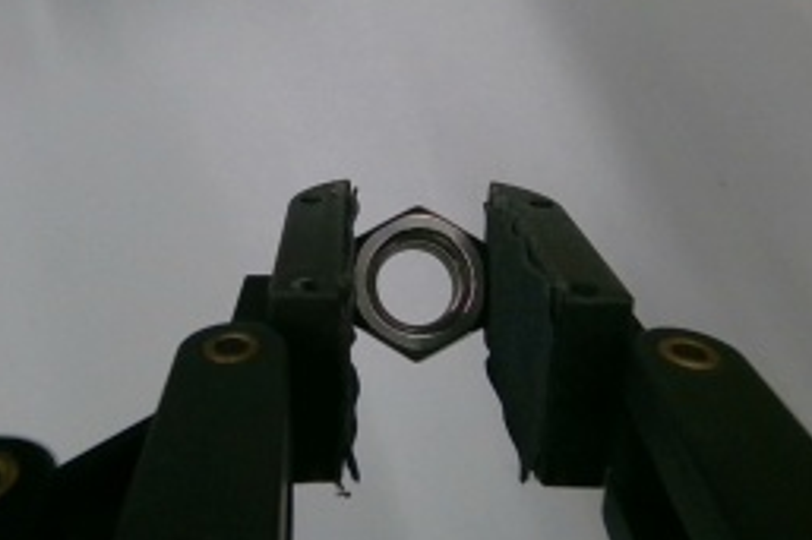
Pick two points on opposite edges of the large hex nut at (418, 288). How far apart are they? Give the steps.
Real span: about 2.4 cm
Edge pixels: (418, 210), (418, 358)
Apparent span = 358 - 210 = 148 px
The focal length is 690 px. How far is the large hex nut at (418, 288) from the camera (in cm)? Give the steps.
Depth = focal length * real span / apparent span = 690 * 2.4 / 148 = 11.2 cm
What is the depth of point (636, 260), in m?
0.20
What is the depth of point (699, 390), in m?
0.06
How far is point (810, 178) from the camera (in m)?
0.20
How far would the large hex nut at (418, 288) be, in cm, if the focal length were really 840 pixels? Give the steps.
Depth = focal length * real span / apparent span = 840 * 2.4 / 148 = 13.6 cm
